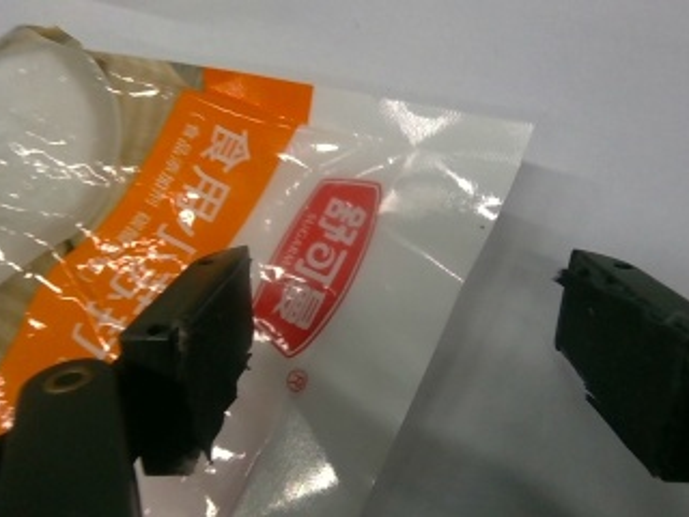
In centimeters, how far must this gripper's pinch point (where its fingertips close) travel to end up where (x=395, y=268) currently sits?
1.3

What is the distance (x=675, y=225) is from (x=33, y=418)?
14.0 centimetres

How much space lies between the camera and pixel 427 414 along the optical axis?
0.365 feet

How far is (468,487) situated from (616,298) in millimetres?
55

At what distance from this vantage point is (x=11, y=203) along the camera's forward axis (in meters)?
0.156

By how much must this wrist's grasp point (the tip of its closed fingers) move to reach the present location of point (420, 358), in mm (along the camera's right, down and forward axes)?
(7, 16, 2)

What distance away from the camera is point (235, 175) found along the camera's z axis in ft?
0.472

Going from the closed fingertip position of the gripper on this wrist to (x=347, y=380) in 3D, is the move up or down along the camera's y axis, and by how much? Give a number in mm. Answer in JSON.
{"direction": "down", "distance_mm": 22}

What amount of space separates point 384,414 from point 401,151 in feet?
0.242

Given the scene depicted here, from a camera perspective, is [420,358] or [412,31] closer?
[420,358]

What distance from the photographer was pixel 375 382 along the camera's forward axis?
11.5cm

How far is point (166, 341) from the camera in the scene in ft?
0.221

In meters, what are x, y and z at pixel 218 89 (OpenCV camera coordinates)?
(-0.042, -0.057, 0.158)

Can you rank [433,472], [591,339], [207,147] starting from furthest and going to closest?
1. [207,147]
2. [433,472]
3. [591,339]

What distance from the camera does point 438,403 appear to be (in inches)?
4.39

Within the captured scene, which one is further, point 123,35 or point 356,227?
point 123,35

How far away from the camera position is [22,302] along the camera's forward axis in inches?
5.56

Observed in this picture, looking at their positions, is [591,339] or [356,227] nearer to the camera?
[591,339]

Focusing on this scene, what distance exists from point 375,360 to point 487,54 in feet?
0.356

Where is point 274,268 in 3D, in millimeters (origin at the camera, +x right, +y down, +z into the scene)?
(-19, 3, 128)

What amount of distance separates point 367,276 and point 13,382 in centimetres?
10.3

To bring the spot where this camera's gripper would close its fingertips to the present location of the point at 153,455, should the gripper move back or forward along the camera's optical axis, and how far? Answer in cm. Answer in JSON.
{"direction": "back", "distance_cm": 3.9}

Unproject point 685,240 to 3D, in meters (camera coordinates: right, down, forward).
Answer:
(0.087, -0.005, 0.115)

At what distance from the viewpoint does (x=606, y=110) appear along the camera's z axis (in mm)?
136

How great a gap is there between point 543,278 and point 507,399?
33 mm

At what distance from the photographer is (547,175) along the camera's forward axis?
131 millimetres

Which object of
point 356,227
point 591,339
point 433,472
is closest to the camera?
point 591,339
